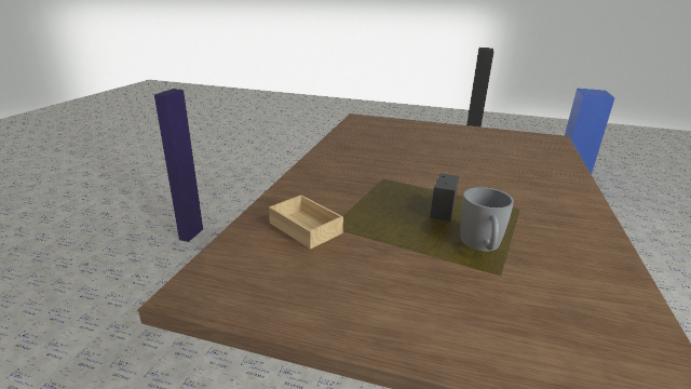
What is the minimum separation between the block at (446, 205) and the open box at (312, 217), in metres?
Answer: 0.178
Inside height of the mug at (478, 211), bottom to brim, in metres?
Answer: 0.082
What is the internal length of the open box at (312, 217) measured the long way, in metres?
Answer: 0.109
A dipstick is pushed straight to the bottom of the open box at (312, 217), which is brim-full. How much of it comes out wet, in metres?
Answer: 0.030
